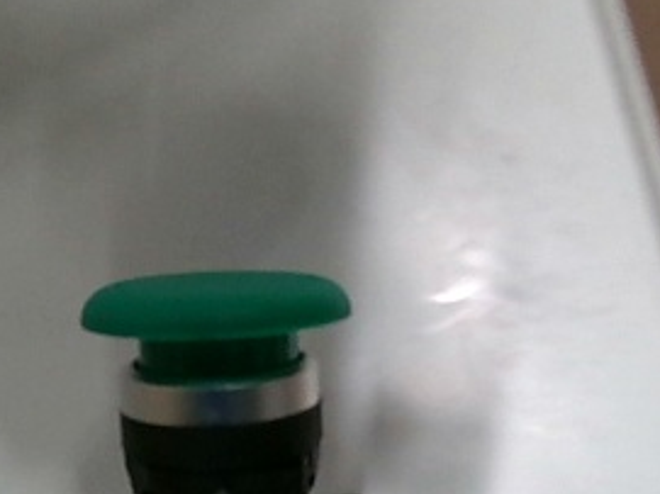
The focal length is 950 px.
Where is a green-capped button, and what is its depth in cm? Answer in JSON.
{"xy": [210, 327], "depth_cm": 12.2}
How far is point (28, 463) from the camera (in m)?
0.177
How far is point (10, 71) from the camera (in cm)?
16.9
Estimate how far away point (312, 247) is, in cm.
17.7
